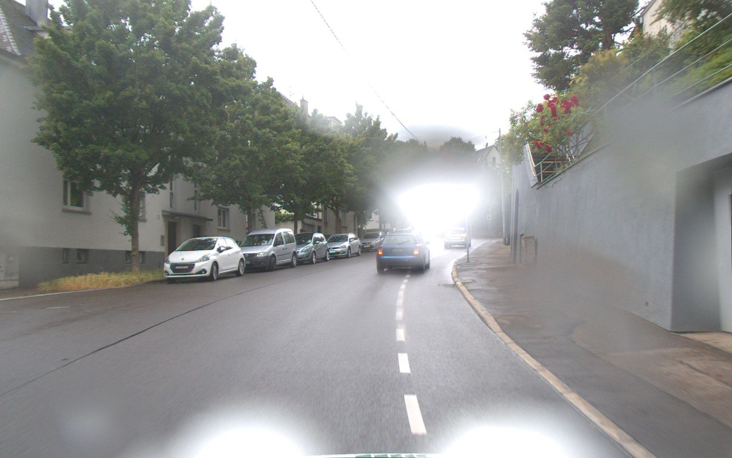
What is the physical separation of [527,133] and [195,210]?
20.2 meters

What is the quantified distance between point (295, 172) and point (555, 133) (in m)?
22.9

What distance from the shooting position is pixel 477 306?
485 inches

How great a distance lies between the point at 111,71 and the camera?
19.0 meters

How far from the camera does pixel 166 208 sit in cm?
2998

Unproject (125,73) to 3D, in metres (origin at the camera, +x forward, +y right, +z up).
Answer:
(18.94, -7.58, 4.46)

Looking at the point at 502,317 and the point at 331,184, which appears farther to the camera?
the point at 331,184

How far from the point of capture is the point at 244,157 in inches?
1137

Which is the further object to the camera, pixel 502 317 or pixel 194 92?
pixel 194 92

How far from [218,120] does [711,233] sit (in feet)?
62.8

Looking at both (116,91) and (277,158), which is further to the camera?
(277,158)

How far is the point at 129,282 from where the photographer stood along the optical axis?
1980 centimetres

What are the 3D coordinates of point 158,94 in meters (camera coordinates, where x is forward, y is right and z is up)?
(19.45, -6.75, 3.93)

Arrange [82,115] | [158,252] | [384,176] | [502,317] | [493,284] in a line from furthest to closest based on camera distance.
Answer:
[384,176], [158,252], [82,115], [493,284], [502,317]

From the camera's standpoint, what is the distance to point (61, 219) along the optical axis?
75.4ft

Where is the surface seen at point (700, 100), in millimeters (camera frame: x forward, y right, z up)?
(8479, 4525, 1642)

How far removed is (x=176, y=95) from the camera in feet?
64.2

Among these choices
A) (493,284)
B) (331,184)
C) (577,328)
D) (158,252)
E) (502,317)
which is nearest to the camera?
(577,328)

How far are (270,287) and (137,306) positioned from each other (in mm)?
4611

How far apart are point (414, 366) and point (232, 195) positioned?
24219 millimetres

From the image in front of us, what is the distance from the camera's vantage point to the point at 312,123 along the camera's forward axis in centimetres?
3848

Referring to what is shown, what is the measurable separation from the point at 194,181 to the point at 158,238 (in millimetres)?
3076

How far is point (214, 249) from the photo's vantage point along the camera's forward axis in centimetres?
2128
